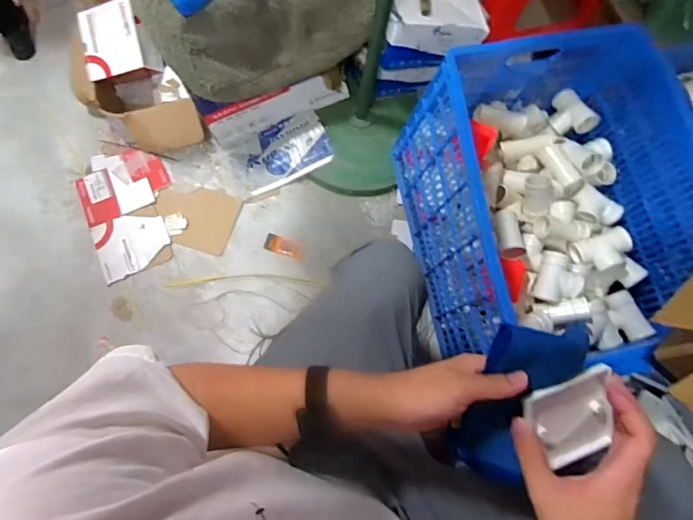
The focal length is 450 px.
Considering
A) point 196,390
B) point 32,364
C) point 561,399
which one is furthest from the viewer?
point 32,364

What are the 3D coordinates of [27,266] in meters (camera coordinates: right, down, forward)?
(-0.869, 0.017, 1.112)

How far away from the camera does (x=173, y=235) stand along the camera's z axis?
1202 mm

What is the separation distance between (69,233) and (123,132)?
12.89 inches

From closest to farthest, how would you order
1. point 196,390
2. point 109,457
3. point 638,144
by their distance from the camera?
point 109,457, point 196,390, point 638,144

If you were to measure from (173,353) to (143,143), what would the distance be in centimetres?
62.3

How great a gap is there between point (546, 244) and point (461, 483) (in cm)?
77.0

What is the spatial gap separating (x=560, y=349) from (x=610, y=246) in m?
0.76

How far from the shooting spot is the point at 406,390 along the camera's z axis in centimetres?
39.6

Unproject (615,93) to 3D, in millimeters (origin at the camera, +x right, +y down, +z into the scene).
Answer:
(610, -385, 1116)

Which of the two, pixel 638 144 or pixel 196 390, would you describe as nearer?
pixel 196 390

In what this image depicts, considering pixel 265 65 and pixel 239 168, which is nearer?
pixel 265 65

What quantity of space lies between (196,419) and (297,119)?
109.9cm

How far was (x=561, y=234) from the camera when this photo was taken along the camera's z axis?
111.4 cm

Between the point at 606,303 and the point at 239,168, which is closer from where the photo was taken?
the point at 606,303

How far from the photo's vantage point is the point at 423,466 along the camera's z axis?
0.51 metres

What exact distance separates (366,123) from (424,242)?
0.41 metres

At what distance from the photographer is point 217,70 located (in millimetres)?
998

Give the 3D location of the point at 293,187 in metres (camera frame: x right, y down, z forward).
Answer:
(-0.163, -0.214, 1.307)

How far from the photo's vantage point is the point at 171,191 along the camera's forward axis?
1.25m

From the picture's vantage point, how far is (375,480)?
47.7cm

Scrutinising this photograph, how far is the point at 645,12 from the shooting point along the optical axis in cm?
131.6

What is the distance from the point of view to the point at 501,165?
3.723ft
